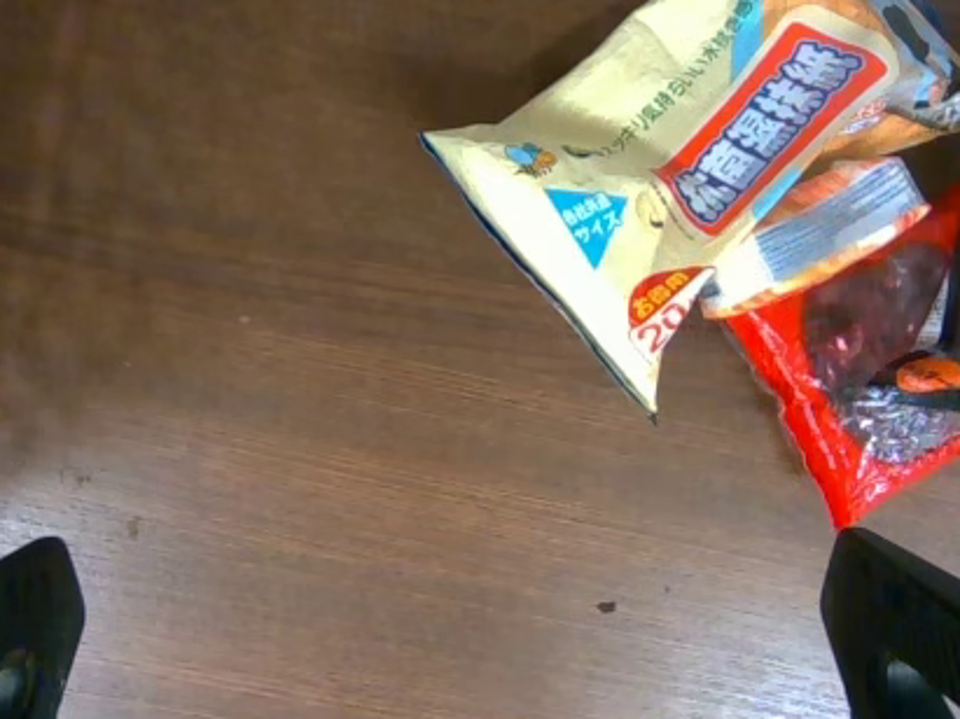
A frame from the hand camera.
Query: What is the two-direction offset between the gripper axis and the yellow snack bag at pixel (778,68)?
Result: right by 4.7 in / up by 1.1 in
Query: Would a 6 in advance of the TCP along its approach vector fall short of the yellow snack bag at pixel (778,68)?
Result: yes
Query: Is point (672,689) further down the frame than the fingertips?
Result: yes
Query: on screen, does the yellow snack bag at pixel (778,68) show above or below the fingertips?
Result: above
